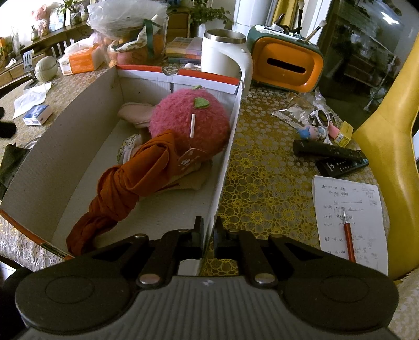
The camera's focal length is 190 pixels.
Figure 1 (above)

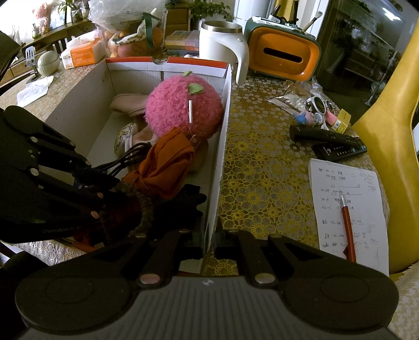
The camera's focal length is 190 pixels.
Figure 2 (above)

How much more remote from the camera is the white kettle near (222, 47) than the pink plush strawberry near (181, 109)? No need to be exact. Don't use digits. Fifteen centimetres.
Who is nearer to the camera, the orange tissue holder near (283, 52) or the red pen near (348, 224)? The red pen.
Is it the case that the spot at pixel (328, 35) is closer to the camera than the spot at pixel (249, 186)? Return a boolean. False
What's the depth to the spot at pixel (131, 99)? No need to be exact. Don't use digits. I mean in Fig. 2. Twenty-eight centimetres.
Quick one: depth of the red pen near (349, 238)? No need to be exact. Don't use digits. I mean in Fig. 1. Twenty-four centimetres.
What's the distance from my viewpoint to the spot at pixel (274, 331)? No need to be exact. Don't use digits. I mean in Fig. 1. Three centimetres.
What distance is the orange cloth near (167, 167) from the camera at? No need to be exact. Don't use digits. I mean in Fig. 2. Nineteen centimetres.
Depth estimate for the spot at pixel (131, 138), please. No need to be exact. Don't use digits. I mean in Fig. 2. Twenty-three centimetres.
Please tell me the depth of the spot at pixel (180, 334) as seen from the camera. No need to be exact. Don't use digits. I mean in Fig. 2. Three centimetres.
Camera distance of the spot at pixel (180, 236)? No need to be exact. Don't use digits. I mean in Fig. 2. Nine centimetres.
